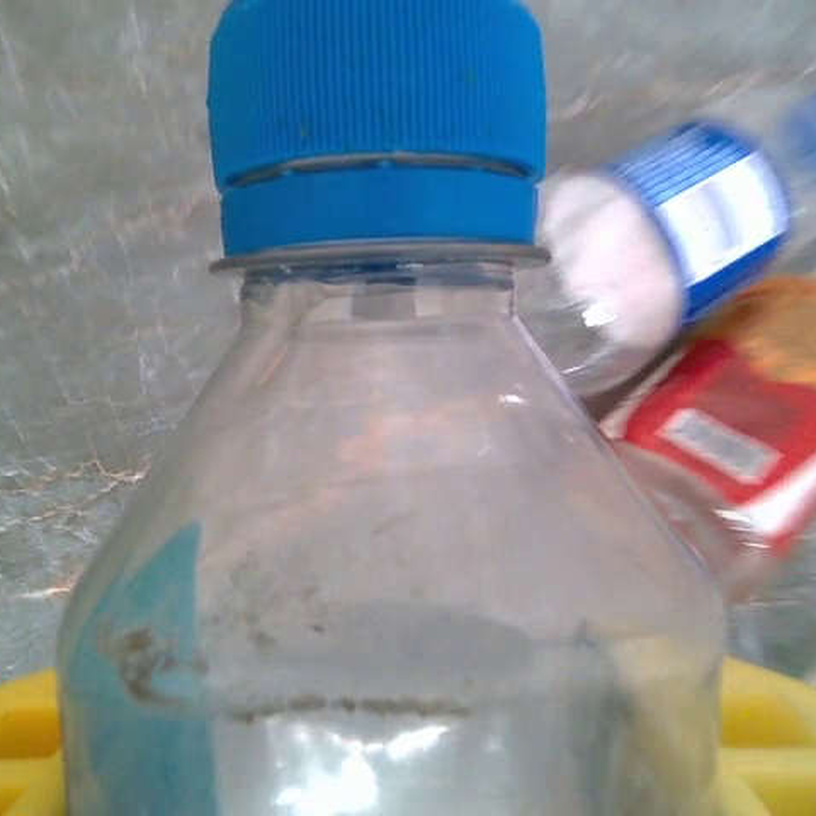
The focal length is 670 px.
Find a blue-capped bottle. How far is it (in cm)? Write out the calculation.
Position in the image: (665, 230)
Edges: (655, 138), (757, 274)
Size in pixels = sqrt((757 - 655)^2 + (274 - 138)^2) = 170 px
Real size ≈ 4.9 cm
Distance from the camera = focal length * real size / size in pixels = 670 * 4.9 / 170 = 19.3 cm
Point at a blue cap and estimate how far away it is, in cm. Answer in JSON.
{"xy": [337, 80], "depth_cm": 6.4}
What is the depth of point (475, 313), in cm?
7.0
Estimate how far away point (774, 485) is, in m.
0.164
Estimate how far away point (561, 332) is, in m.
0.184
